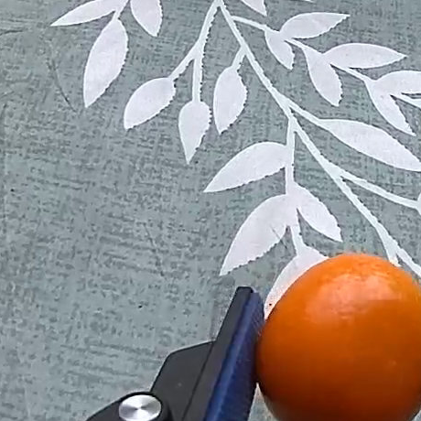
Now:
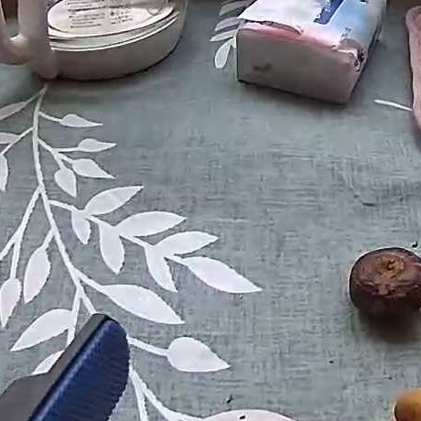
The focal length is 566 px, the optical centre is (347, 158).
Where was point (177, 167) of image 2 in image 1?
[385, 0]
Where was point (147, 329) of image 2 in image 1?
[388, 175]
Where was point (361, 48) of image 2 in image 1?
out of view
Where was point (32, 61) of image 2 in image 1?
out of view
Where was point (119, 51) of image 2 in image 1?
out of view
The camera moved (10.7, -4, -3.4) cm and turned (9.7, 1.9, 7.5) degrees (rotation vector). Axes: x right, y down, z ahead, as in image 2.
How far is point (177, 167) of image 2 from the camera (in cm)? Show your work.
In image 1: (385, 0)
Lens distortion: too large to triangulate
Depth ≈ 33.9 cm
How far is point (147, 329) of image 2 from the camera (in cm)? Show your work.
In image 1: (388, 175)
Lens distortion: too large to triangulate
Depth ≈ 24.8 cm
